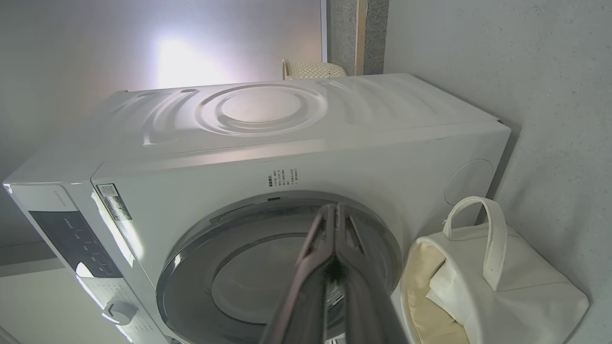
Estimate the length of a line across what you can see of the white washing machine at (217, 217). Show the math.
Actual size ≈ 81.0 cm
Opposite edges: (101, 307), (405, 74)
Apparent size = √((405 - 101)² + (307 - 74)²) = 383 px
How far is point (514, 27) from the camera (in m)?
0.465
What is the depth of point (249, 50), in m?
1.048
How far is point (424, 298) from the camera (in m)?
0.595
